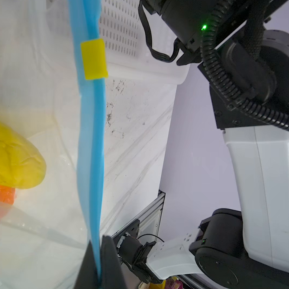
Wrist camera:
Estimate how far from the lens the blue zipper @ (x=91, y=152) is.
72 mm
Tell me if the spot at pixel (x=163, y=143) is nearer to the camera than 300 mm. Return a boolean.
False
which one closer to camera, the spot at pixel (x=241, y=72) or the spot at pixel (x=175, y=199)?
The spot at pixel (x=241, y=72)
